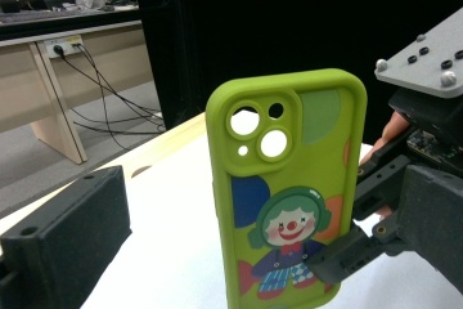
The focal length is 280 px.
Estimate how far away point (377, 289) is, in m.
0.26
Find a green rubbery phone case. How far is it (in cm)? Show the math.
Pixel: (265, 189)
Opposite edges: (215, 199), (354, 184)
Size in the image = sqrt((354 - 215)**2 + (199 - 184)**2) = 140 px
Actual size ~ 7.4 cm
Depth = focal length * actual size / size in the image = 280 * 7.4 / 140 = 14.8 cm
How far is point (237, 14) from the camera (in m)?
1.14
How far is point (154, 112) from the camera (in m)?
2.07
